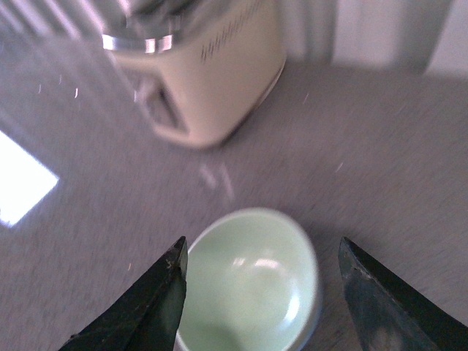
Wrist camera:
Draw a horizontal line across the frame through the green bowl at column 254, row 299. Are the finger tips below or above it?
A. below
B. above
B. above
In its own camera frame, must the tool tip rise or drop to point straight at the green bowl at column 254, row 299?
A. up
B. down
B. down
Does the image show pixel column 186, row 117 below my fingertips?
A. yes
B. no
B. no
